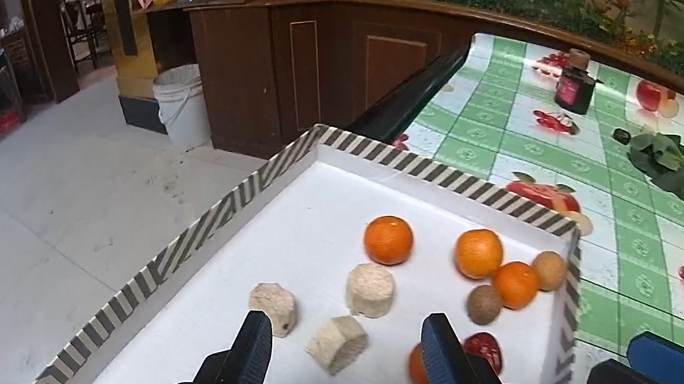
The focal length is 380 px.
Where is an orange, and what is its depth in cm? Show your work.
Location: (388, 240)
Edges: (363, 240), (413, 240)
Span in the image = 413 - 363 = 50 px
Physical span ~ 3.2 cm
Distance from the camera = focal length * physical span / span in the image = 380 * 3.2 / 50 = 24.3 cm
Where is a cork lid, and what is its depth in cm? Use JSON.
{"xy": [580, 60], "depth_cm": 42.7}
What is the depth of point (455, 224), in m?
0.283
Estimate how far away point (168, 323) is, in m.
0.201
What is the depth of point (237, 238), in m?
0.255
